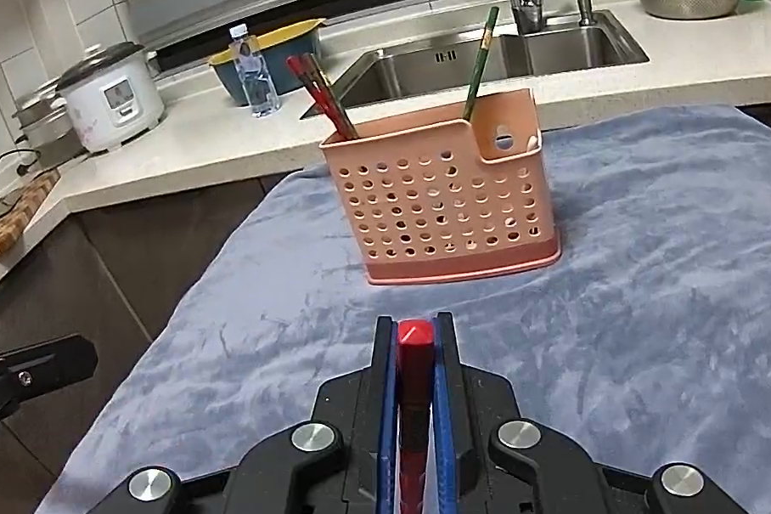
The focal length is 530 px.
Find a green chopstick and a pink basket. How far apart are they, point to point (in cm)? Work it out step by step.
Green chopstick: at (485, 45), depth ≈ 42.9 cm
Pink basket: at (442, 198), depth ≈ 44.0 cm
Difference across the image ≈ 13.4 cm
Depth difference = 44.0 - 42.9 = 1.1 cm
Straight-line distance = √(difference across the image² + depth difference²) = √(13.4² + 1.1²) = 13.4 cm
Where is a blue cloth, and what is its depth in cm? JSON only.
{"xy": [720, 317], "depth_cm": 33.0}
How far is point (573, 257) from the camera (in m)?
0.45
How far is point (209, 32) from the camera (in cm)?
137.7
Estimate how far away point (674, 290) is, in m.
0.37
